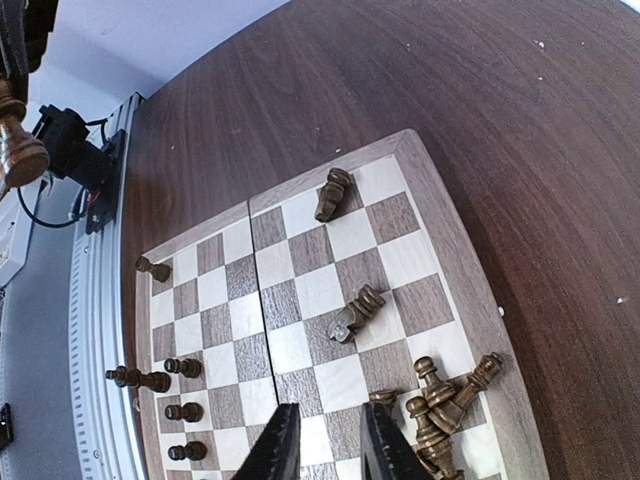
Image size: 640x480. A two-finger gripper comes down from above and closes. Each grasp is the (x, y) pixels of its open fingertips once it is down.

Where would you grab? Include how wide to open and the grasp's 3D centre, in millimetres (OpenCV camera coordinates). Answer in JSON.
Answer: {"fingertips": [[171, 444], [216, 451]], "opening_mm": 45, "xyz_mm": [-95, 151, 198]}

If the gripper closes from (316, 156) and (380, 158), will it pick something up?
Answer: No

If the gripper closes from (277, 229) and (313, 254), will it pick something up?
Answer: No

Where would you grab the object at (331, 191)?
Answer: [[313, 193], [356, 202]]

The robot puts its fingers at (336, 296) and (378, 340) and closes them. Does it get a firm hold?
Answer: Yes

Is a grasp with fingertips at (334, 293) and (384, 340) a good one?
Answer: Yes

